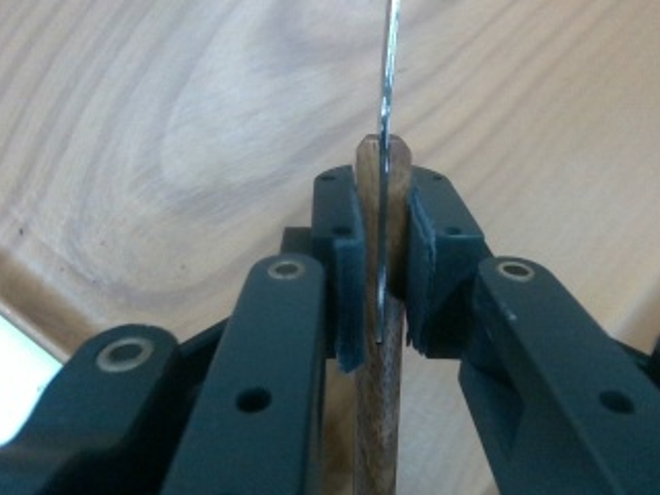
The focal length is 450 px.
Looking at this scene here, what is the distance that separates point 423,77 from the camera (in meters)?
0.135

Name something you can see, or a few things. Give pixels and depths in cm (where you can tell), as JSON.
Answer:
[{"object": "tray", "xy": [114, 133], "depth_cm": 12.2}, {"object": "metal shaft", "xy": [386, 62]}, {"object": "wooden handle", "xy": [382, 403], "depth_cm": 9.8}]

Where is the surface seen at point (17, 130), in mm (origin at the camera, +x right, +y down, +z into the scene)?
(-81, -30, 118)

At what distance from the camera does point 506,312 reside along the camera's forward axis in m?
0.068

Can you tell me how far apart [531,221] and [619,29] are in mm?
73

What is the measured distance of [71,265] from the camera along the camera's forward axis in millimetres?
120

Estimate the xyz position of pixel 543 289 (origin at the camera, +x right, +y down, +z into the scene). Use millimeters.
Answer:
(36, 7, 73)

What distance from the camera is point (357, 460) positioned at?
0.104m

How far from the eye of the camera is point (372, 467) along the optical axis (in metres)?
0.101

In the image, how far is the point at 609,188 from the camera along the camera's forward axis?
0.480ft

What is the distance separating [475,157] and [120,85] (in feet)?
0.342

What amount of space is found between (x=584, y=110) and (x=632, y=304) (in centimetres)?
6.7

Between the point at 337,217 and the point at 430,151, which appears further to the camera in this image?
the point at 430,151

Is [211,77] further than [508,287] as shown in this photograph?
Yes

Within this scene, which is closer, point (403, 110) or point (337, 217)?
point (337, 217)

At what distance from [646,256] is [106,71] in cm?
17.8

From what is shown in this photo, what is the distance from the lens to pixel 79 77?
12.0 cm

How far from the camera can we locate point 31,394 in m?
0.122
